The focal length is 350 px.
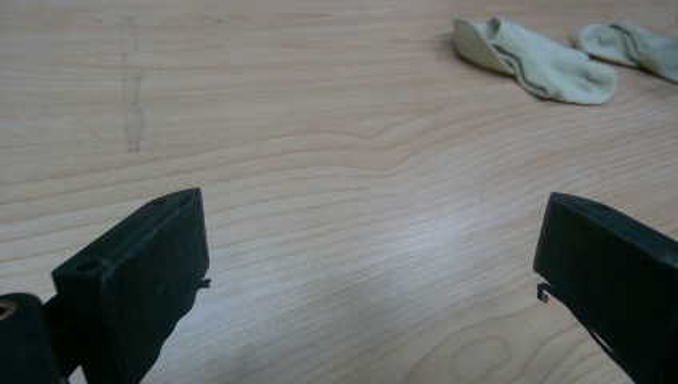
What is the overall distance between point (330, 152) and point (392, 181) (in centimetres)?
3.6

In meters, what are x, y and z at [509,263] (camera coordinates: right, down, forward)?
(0.074, 0.031, 0.151)

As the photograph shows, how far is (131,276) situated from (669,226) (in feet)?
0.783

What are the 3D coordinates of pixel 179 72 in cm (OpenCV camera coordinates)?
(-9.9, -7.4, 21.5)

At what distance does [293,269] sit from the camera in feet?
0.446

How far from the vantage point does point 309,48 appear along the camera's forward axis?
0.257 m

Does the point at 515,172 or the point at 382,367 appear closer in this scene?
the point at 382,367

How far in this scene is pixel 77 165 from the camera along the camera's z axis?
0.514 ft

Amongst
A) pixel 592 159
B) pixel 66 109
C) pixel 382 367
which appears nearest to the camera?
pixel 382 367

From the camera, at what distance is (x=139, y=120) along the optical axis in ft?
0.596

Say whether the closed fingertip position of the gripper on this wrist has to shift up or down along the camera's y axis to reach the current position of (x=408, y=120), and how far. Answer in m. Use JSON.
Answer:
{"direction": "up", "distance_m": 0.051}

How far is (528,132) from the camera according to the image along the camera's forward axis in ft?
0.721

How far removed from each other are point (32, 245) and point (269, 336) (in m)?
0.096

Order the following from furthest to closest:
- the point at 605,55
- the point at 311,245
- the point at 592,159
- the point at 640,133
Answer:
the point at 605,55 > the point at 640,133 > the point at 592,159 > the point at 311,245

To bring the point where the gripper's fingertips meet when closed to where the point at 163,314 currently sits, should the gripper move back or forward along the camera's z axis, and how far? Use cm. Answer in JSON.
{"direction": "back", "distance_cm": 4.3}

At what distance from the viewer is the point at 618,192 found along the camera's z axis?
19.2 centimetres

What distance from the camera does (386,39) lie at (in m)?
0.284

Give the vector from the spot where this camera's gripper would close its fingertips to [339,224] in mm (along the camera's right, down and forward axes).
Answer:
(-9, 7, 40)

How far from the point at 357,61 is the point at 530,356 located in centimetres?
20.8

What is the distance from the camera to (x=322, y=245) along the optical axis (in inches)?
5.71

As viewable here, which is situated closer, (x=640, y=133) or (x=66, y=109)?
(x=66, y=109)

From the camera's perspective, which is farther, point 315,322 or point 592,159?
point 592,159

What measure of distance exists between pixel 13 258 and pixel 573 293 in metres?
0.178

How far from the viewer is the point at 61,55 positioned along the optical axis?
0.696 feet

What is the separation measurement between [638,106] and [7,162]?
0.396m

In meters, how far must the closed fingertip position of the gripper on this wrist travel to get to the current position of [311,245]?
0.040

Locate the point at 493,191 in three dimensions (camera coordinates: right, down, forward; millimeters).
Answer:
(80, -1, 180)
